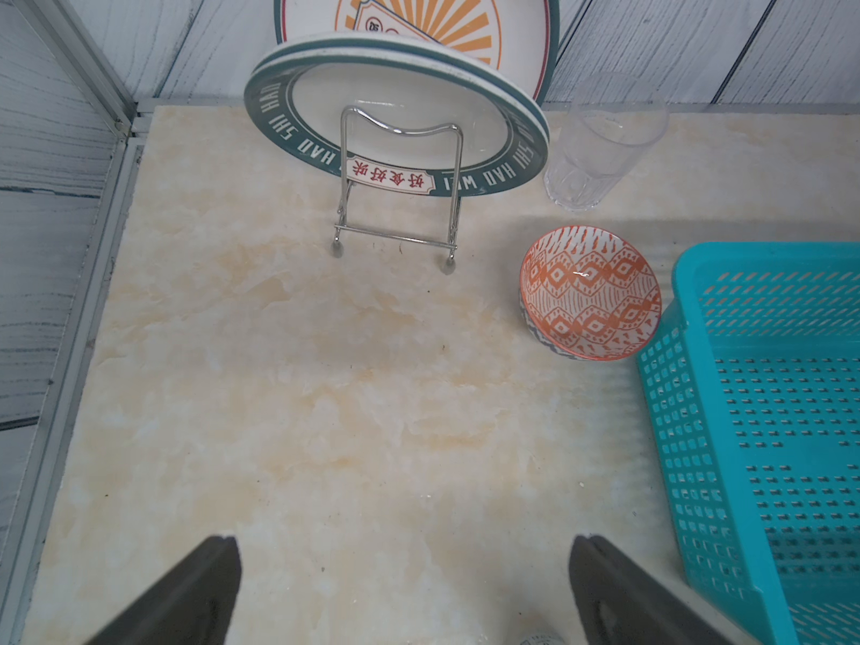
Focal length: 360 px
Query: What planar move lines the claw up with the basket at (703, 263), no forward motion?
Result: Right 21.4 centimetres, then up 2.1 centimetres
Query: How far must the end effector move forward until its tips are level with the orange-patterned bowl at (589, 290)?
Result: 26.0 centimetres
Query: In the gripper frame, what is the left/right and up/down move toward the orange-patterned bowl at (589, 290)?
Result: Right 18.3 centimetres, then down 2.5 centimetres
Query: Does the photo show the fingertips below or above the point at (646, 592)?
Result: Above
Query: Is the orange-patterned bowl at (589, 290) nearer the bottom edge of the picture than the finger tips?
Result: No
